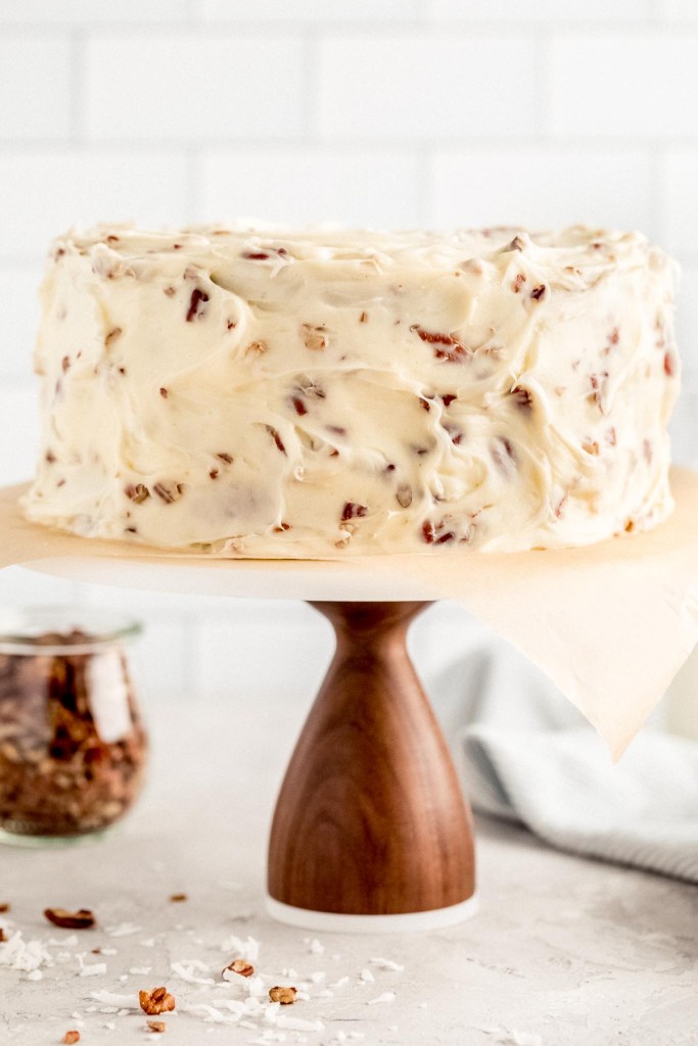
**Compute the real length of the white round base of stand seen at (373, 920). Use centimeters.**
7.1cm.

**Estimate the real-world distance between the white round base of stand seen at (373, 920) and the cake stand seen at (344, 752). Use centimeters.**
6.0cm.

